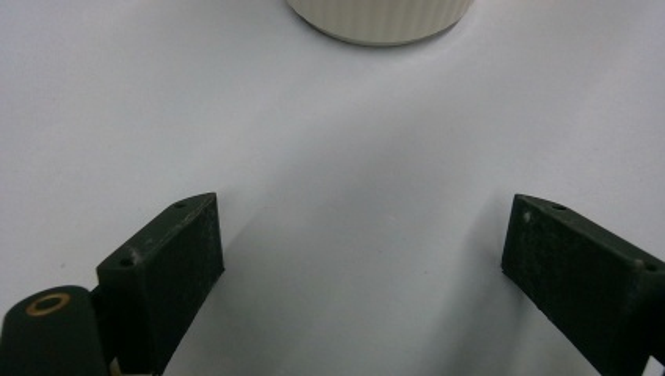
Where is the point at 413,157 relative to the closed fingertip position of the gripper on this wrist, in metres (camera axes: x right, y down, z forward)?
(0.018, -0.018, 0.001)

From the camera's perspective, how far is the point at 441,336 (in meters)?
0.092

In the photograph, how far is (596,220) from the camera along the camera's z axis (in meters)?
0.105

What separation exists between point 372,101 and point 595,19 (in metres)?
0.105

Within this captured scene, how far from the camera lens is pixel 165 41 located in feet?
0.447

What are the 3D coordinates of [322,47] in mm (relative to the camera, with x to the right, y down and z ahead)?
(-4, -56, 134)

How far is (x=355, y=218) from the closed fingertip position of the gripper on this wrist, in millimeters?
8

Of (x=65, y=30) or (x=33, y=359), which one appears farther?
(x=65, y=30)

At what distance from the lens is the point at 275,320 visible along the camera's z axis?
0.094 metres

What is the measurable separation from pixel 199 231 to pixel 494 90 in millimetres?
113

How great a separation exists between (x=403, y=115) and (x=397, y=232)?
0.144 ft

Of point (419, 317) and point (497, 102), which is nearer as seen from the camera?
point (419, 317)

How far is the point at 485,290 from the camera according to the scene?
3.81 inches

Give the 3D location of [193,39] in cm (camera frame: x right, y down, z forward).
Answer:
(-5.6, -6.0, 13.6)

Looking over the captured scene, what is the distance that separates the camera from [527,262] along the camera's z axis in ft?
0.265

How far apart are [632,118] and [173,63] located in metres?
0.172

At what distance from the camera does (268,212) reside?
107 millimetres

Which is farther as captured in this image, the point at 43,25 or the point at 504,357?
the point at 43,25

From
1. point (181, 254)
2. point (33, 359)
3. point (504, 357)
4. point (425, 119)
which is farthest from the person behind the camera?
point (425, 119)

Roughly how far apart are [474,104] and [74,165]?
14.1cm

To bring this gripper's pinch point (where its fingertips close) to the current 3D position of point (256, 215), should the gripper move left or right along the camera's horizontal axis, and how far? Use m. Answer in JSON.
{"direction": "left", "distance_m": 0.033}

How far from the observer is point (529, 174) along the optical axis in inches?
4.41

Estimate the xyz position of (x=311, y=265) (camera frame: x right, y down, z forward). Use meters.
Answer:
(-0.006, 0.023, 0.100)

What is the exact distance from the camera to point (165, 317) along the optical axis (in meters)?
0.063

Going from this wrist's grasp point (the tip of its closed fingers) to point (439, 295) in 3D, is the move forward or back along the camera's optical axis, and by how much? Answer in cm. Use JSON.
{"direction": "back", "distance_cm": 1.7}

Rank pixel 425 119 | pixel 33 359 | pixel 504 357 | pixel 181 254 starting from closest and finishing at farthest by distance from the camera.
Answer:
pixel 33 359 < pixel 181 254 < pixel 504 357 < pixel 425 119

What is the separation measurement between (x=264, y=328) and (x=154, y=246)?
4.3cm
